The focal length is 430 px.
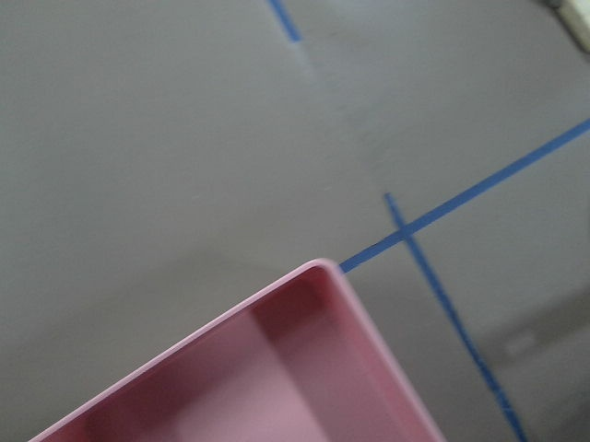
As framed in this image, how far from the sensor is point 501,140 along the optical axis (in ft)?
1.340

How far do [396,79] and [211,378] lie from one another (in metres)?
0.320

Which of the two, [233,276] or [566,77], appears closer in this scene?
[233,276]

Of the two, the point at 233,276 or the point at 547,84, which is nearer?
the point at 233,276

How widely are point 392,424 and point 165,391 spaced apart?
19.4 centimetres

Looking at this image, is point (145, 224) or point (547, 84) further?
point (547, 84)

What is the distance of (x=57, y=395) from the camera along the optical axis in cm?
35.6

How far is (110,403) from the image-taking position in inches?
13.97

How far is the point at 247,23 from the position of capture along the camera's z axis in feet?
1.327

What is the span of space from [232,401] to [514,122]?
0.365 m

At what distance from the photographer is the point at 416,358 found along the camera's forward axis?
379mm

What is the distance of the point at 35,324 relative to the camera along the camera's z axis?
362mm

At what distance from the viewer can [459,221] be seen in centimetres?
39.6

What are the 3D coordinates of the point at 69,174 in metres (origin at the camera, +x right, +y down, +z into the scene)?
(-0.198, -0.043, 0.376)

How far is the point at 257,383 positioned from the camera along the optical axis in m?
0.365

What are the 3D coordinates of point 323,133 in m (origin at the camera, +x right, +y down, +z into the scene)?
(0.026, -0.084, 0.397)

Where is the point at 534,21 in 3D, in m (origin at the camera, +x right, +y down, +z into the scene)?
(0.238, -0.202, 0.425)

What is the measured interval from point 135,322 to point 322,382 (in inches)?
6.63

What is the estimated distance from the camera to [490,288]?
0.391 meters

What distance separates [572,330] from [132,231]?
0.407 meters

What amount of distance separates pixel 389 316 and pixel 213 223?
0.177 meters
